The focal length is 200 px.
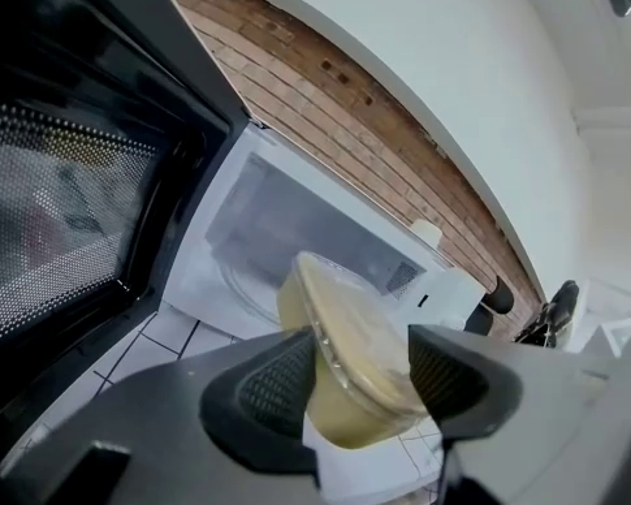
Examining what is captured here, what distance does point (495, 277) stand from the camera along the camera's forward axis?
961mm

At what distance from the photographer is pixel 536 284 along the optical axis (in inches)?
39.21

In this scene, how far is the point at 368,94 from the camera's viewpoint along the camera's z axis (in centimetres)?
54.3

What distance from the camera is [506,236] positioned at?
31.60 inches

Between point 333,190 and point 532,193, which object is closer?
point 333,190

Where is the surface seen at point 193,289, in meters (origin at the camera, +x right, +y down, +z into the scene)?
(-0.151, 0.047, 0.232)

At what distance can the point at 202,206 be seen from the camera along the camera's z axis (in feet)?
0.610

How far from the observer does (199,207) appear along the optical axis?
18.5 cm

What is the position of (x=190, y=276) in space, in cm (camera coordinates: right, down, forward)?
(-15.1, 3.1, 22.7)

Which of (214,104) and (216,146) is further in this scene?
(216,146)

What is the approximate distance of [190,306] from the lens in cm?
23.3

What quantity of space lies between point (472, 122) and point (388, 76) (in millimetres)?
361

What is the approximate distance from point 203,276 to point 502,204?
3.515 ft

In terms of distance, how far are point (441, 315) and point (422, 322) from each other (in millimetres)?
33

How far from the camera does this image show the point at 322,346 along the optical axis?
10.2 cm

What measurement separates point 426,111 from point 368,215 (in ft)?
1.883

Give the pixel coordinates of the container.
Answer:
(344, 354)

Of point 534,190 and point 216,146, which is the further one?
point 534,190
